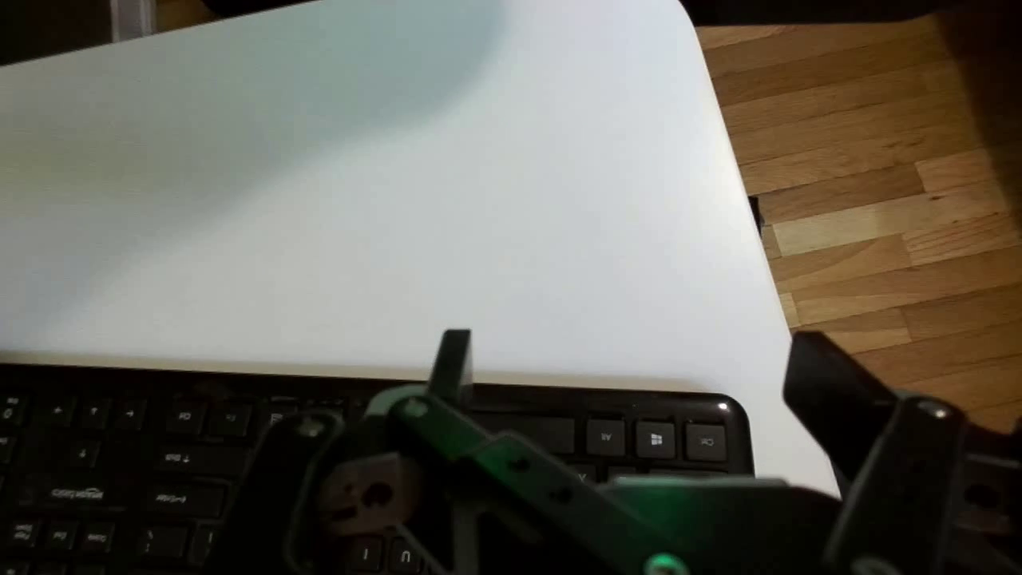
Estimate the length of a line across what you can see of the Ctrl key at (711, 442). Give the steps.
Real span ≈ 1.9 cm
Edge pixels: (685, 442), (726, 442)
Span in the image = 726 − 685 = 41 px
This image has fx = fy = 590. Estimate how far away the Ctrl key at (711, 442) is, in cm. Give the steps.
Depth = focal length × real span / span in the image = 590 × 1.9 / 41 = 27.3 cm
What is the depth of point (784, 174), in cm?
106.1
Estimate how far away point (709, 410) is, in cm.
28.5
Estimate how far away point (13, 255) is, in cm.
34.6
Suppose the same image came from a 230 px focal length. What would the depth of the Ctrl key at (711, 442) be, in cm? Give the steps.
Depth = focal length × real span / span in the image = 230 × 1.9 / 41 = 10.7 cm
